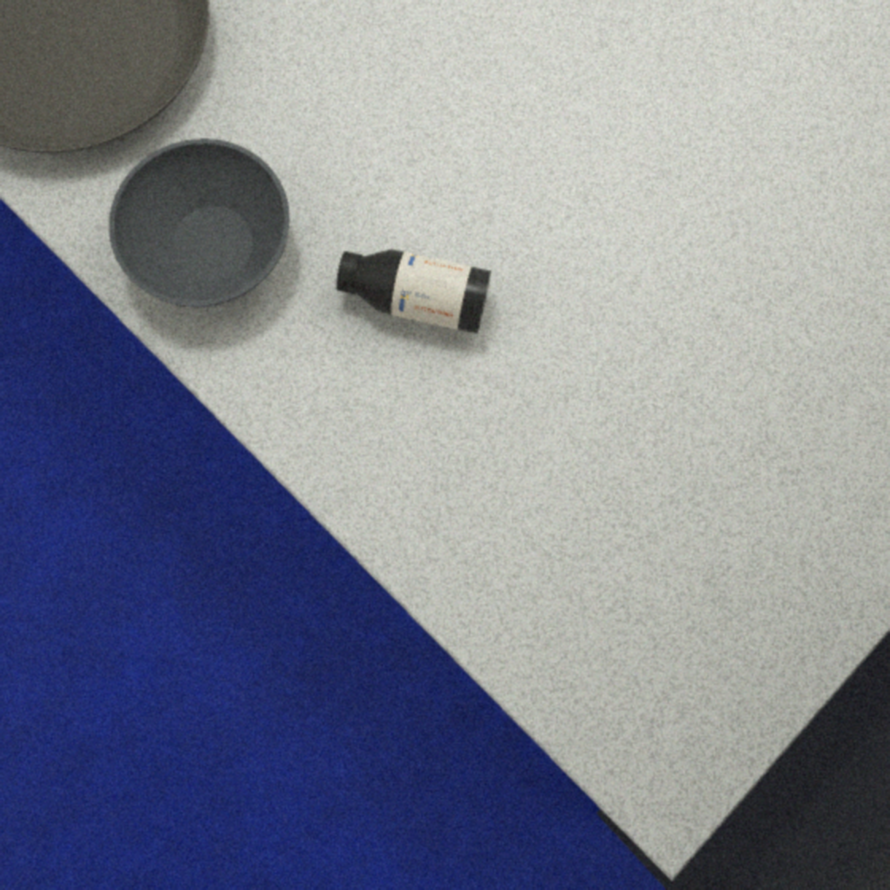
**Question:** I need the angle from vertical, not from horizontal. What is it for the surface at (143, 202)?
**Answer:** 37 degrees

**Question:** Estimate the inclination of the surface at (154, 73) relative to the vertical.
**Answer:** 90 degrees

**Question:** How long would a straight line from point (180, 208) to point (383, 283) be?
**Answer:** 7.0 inches

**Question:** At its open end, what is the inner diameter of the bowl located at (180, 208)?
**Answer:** 4.8 inches

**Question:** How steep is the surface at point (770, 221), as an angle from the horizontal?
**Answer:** 0 degrees

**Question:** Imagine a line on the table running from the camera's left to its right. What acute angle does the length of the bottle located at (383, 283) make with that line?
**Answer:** 13 degrees

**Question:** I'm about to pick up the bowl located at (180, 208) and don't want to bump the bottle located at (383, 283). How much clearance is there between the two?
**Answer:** 1.6 inches

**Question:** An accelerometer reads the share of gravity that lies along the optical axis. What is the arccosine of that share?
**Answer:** 12 degrees

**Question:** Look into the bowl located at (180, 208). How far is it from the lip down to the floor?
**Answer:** 1.6 inches

